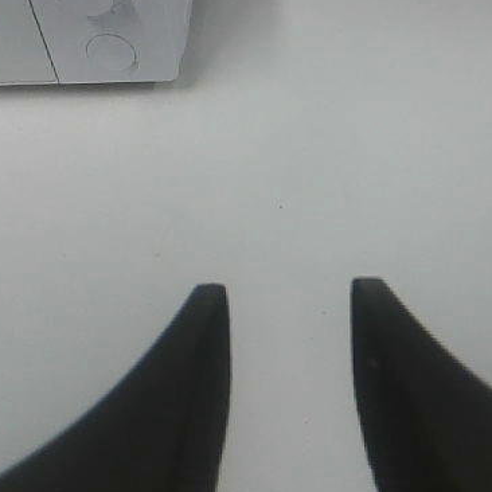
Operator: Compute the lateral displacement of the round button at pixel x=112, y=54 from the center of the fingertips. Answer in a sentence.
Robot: The horizontal offset in the image from the tool tip to the round button at pixel x=112, y=54 is 11.7 centimetres left.
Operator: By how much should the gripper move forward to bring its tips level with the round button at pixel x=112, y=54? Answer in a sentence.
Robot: Along where the gripper points, the separation between its tips and the round button at pixel x=112, y=54 is 39.2 centimetres.
